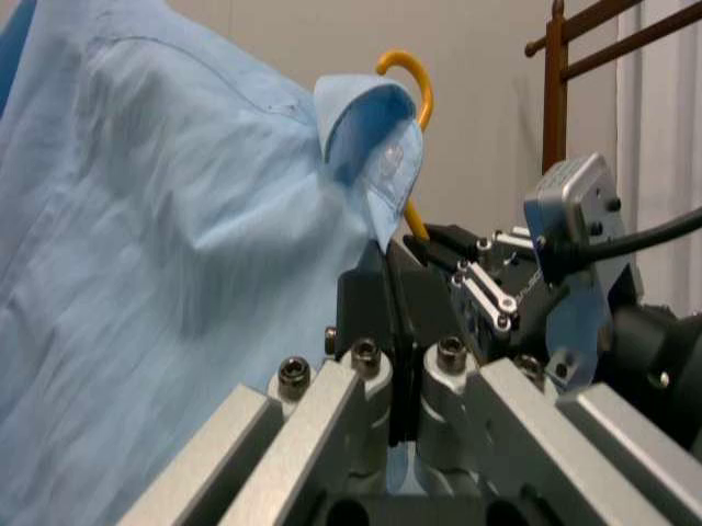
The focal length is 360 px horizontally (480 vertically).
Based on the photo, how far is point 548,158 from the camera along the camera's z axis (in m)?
0.780
